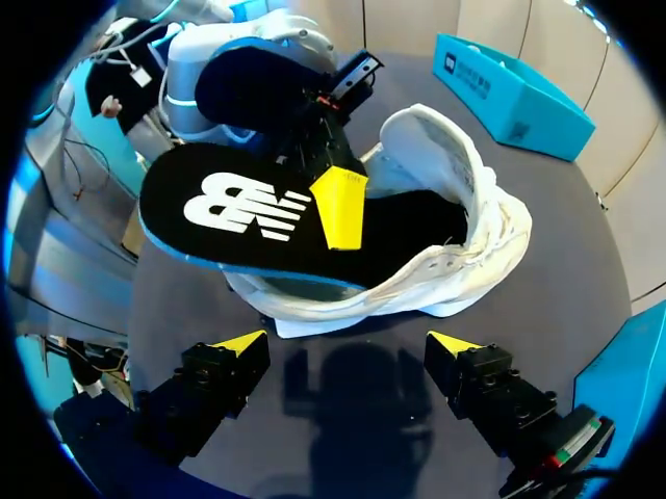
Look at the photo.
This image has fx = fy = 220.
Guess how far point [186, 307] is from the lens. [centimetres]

20.9

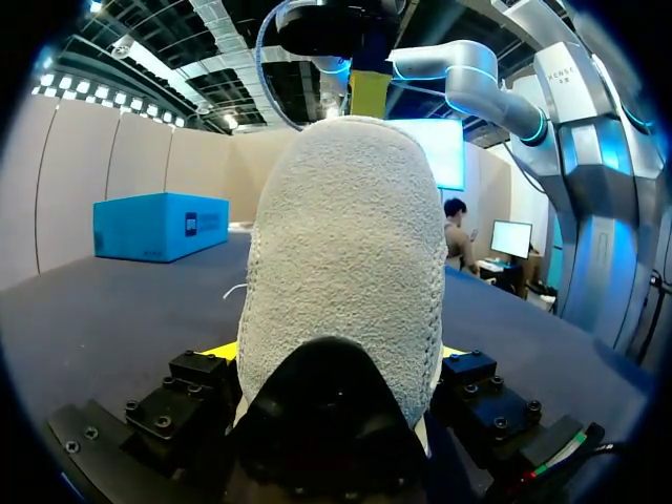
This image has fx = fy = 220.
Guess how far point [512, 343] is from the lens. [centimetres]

15.3

